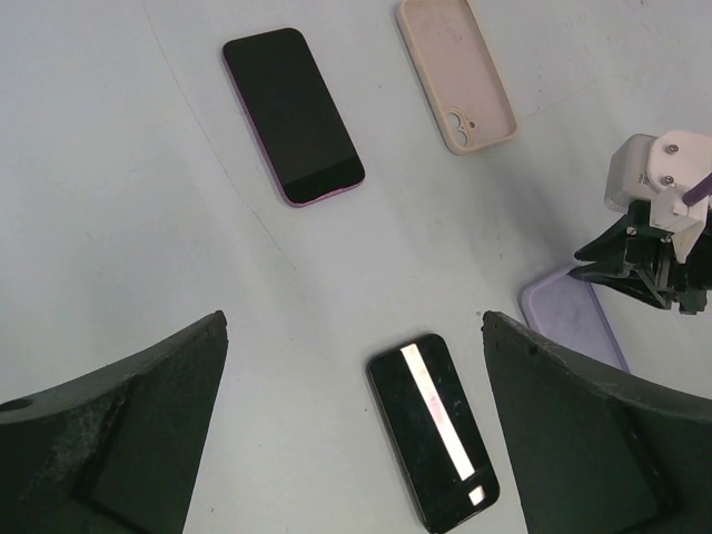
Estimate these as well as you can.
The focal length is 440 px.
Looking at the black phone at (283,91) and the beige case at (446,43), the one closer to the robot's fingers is the black phone.
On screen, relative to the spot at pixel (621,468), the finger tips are higher.
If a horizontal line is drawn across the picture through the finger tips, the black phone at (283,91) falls above it.
